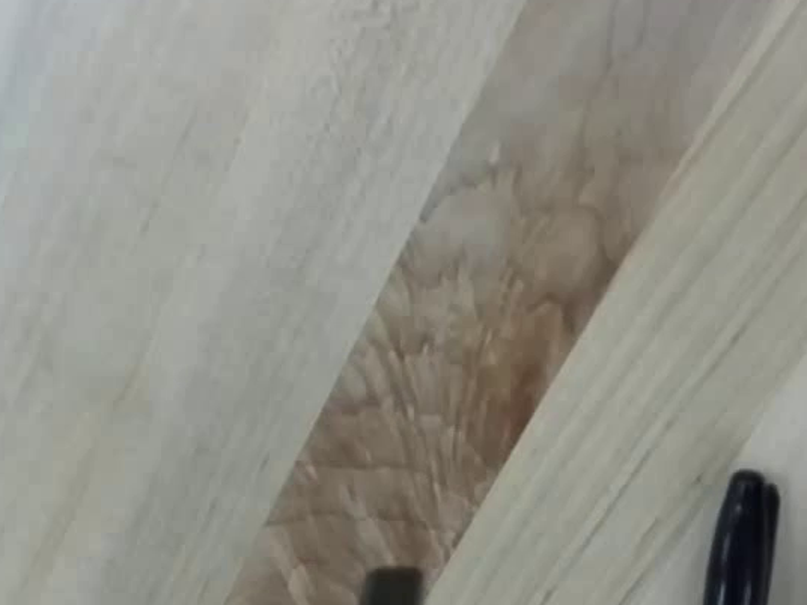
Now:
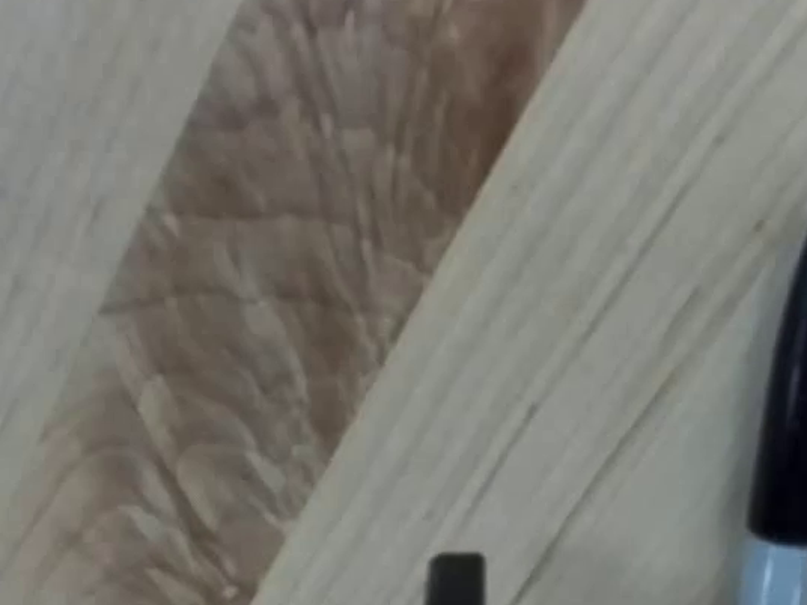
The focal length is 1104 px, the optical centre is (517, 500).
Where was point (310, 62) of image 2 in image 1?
[400, 375]
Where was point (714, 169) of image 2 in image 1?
[666, 443]
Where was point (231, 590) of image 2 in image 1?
out of view
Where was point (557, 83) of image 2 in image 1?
[560, 388]
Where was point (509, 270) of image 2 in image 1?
[530, 504]
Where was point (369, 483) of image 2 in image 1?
out of view
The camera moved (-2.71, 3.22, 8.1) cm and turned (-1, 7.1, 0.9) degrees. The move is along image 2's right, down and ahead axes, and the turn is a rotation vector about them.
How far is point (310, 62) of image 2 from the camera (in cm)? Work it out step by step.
Same point in image 1: (400, 375)
Lens distortion: small
Corrected for the turn = (400, 375) rotated by (1, -7.1, -0.9) degrees = (257, 356)
Disparity in y = 356 - 62 = 294 px
Pixels from centre = 356 - 500 = -144 px
Depth = (focal length · move down - pixels from centre · move ahead) / disparity = (1104 · 3.22 - (-144) · 8.1) / 294 = (3554.88 - (-1166.4)) / 294 = 4721.28 / 294 = 16.1 cm
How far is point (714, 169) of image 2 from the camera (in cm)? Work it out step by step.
Same point in image 1: (666, 443)
Lens distortion: small
Corrected for the turn = (666, 443) rotated by (1, -7.1, -0.9) degrees = (527, 423)
Disparity in y = 423 - 169 = 254 px
Pixels from centre = 423 - 500 = -77 px
Depth = (focal length · move down - pixels from centre · move ahead) / disparity = (1104 · 3.22 - (-77) · 8.1) / 254 = (3554.88 - (-623.7)) / 254 = 4178.58 / 254 = 16.5 cm
